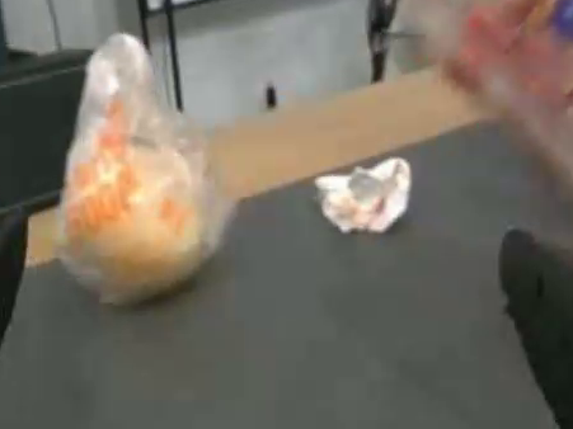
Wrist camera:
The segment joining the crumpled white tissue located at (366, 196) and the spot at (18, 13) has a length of 257.5 centimeters.
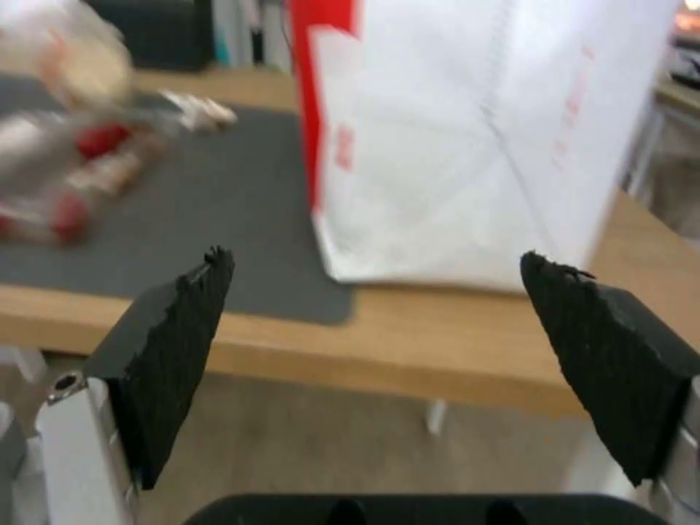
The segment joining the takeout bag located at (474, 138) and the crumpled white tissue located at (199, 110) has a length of 37.6 centimeters.
